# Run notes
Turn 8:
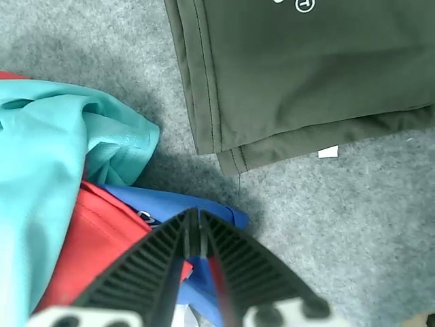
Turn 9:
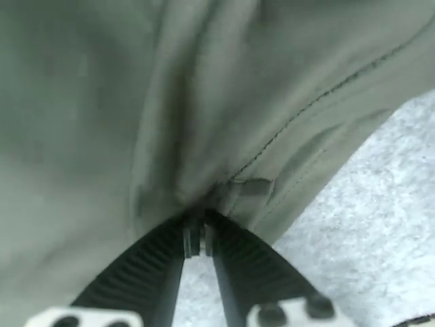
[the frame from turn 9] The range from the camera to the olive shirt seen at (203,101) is 0.104 m.
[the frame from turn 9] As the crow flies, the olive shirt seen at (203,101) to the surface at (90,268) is 0.102 m.
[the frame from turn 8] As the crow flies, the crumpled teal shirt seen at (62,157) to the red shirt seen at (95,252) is 0.064 m.
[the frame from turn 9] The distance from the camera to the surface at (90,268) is 0.150 m.
